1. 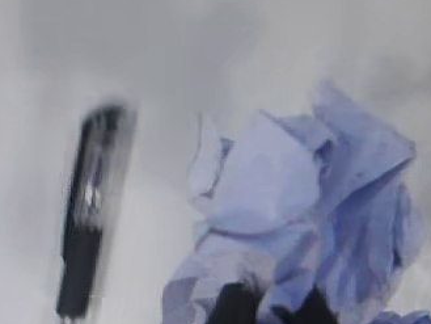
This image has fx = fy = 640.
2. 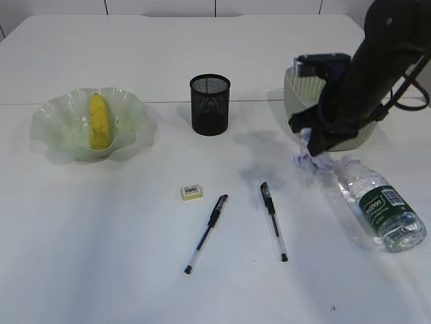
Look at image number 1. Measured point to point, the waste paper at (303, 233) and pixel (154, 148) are 11.1 centimetres apart.
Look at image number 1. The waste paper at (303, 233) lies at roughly 11.4 centimetres from the camera.
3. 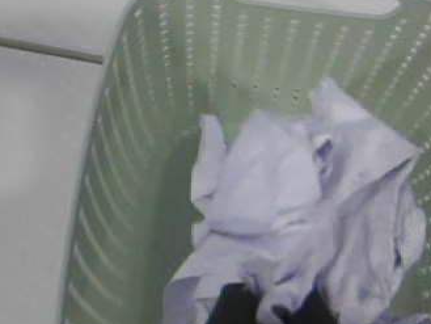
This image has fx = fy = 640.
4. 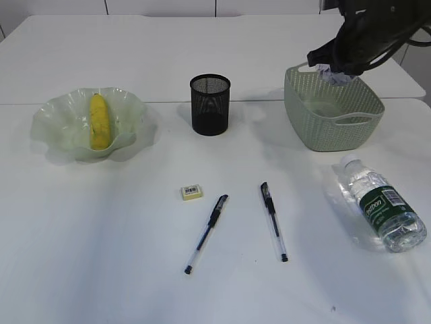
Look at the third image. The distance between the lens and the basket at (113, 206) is 26.0 centimetres.
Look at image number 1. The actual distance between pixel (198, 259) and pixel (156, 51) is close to 9.7 centimetres.
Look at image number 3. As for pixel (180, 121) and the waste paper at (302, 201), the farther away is pixel (180, 121).
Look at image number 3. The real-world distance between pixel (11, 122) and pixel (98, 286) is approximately 11.0 centimetres.
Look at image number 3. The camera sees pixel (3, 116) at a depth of 31.4 centimetres.
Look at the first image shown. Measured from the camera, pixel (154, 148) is 21.7 centimetres away.
